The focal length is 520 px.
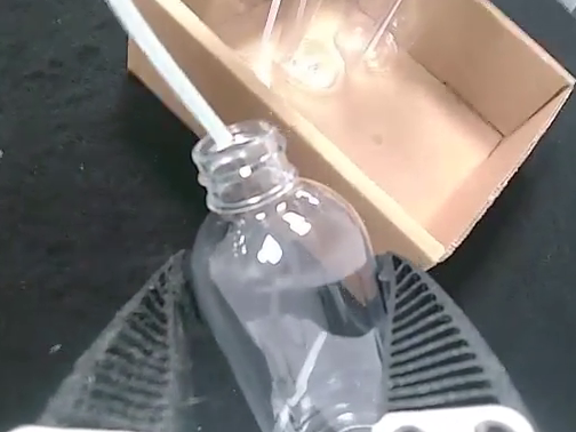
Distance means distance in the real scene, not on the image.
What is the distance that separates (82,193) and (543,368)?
0.206 m

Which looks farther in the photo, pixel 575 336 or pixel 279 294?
pixel 575 336

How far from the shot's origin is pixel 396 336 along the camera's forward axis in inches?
4.00

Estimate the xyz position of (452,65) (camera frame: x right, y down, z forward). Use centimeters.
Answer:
(9.1, -8.4, 28.5)

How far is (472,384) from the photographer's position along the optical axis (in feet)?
0.292

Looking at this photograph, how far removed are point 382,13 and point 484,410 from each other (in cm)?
23.6

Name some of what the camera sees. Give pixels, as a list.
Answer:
- clear bottle (257, 198)

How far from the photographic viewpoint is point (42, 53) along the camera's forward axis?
8.81 inches

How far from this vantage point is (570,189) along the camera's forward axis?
0.946 ft

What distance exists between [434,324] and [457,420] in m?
0.025

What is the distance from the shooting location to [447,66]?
0.286 meters

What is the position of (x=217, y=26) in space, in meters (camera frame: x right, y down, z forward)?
(-0.035, -0.094, 0.255)

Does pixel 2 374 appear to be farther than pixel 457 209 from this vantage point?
No

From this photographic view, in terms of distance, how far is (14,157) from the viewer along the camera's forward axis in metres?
0.199

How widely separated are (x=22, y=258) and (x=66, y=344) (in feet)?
0.112

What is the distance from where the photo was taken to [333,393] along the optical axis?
12.0 cm

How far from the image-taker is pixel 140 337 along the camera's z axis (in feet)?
0.338

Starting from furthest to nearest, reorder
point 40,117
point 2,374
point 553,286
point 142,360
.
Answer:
1. point 553,286
2. point 40,117
3. point 2,374
4. point 142,360
